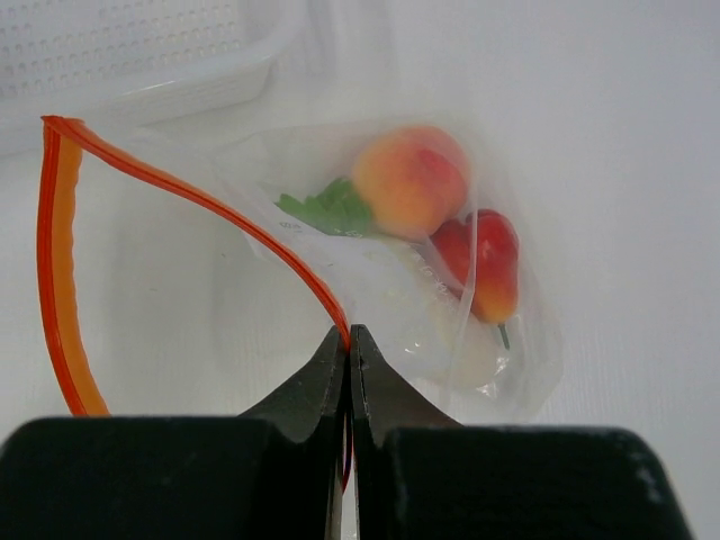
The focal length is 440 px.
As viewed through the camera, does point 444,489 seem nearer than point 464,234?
Yes

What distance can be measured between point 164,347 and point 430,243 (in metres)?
0.205

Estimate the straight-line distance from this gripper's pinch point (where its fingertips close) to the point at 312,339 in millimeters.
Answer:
176

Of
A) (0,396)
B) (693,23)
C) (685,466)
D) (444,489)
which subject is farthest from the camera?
(693,23)

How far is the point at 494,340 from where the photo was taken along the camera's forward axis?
0.325 meters

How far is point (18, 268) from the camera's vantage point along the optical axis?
12.41 inches

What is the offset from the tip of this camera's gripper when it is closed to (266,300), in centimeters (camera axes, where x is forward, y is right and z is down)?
(17.3, -6.5, 0.0)

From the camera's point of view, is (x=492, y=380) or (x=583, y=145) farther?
(x=583, y=145)

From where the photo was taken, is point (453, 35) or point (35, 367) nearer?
point (35, 367)

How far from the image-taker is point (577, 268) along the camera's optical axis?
33.8 cm

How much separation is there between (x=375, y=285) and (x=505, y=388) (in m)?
0.123

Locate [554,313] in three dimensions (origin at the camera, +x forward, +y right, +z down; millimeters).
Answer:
(333, 147, 30)

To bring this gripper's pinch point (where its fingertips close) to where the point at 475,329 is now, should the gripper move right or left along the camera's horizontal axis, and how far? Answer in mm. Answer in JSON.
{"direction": "right", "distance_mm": 88}

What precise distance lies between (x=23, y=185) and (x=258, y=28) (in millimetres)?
213

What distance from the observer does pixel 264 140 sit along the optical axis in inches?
13.27

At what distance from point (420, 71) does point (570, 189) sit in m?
0.152

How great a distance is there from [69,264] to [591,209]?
397mm

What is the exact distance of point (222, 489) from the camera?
3.0cm

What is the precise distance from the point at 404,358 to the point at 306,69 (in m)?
0.236

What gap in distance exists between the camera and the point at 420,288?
32.1 centimetres

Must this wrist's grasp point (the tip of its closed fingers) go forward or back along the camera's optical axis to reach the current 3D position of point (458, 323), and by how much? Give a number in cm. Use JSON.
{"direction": "forward", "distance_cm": 17.2}

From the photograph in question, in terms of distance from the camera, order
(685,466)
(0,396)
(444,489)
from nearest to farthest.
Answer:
(444,489), (0,396), (685,466)

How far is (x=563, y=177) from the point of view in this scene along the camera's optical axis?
34.7 cm

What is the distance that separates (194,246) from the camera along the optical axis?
324 millimetres

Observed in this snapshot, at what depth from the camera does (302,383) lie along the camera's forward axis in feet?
0.307

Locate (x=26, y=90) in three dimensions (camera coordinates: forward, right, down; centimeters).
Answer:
(32.9, -25.2, -13.8)

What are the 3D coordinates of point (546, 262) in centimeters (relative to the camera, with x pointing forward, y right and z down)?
(33.7, 14.3, -0.9)
